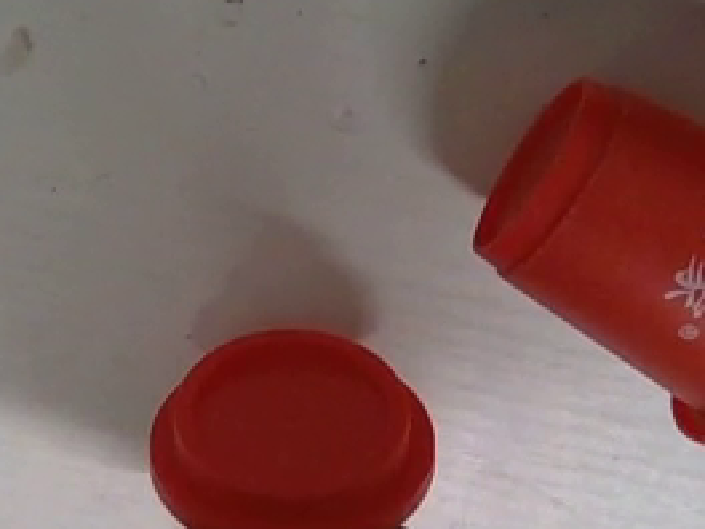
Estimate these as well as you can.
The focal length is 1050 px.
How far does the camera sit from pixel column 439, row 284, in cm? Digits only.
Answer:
14.7
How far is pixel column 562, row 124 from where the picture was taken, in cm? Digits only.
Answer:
12.3
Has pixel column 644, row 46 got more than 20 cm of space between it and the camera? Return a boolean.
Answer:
False
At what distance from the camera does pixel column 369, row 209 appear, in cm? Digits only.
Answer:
14.2
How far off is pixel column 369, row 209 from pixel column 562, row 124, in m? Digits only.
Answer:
0.029
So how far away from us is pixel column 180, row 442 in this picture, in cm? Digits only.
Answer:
11.5
